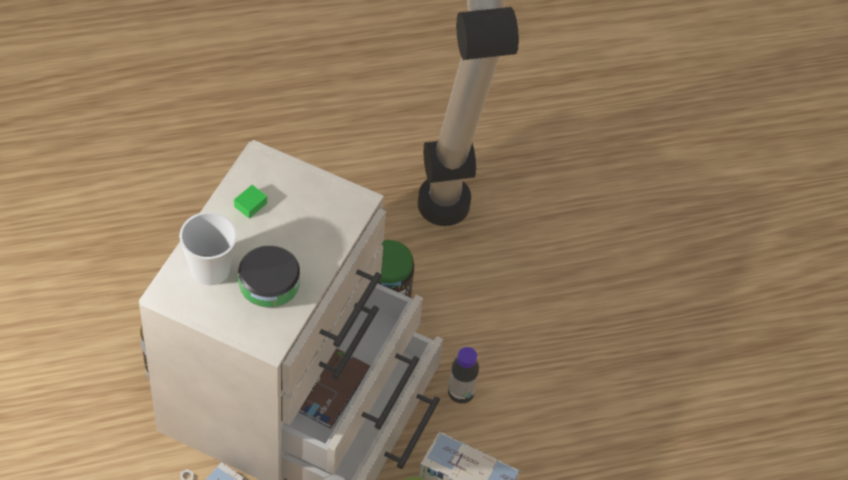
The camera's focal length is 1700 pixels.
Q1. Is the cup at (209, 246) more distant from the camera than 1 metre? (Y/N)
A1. Y

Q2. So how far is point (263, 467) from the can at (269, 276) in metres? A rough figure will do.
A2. 0.4 metres

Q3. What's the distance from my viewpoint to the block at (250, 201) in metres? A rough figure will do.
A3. 2.4 metres

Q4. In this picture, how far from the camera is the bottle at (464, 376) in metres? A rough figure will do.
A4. 2.6 metres

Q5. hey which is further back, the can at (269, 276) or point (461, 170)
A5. point (461, 170)

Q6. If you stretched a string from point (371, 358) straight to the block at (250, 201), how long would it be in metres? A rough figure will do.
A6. 0.4 metres

